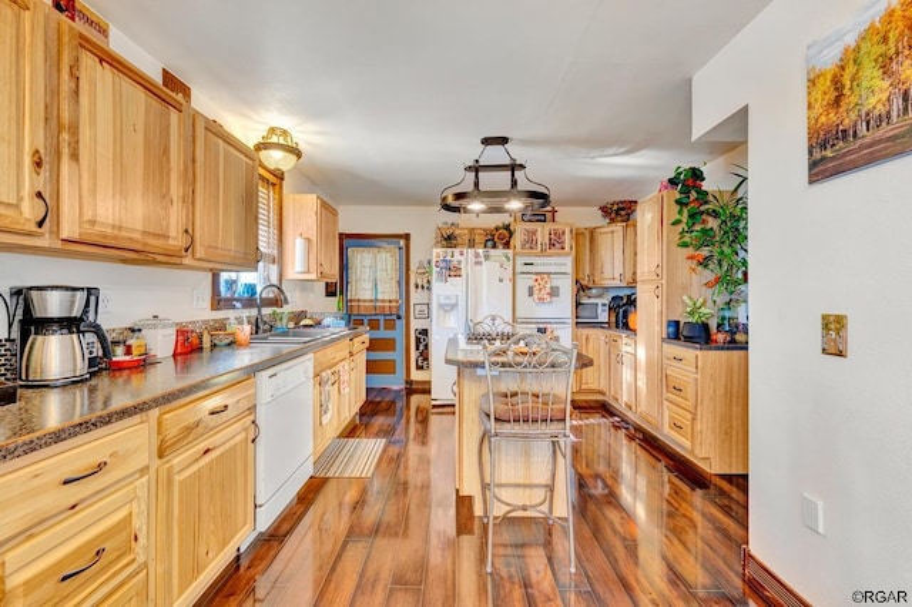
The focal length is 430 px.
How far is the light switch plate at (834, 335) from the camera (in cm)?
149.8
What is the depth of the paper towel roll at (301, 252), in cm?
387.1
